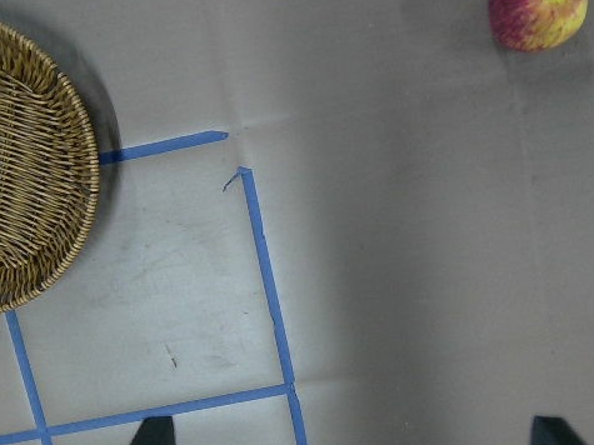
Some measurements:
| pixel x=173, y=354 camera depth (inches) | 20.5 |
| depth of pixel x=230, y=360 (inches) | 20.5 |
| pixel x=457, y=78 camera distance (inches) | 19.4 |
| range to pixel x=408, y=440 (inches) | 20.8 |
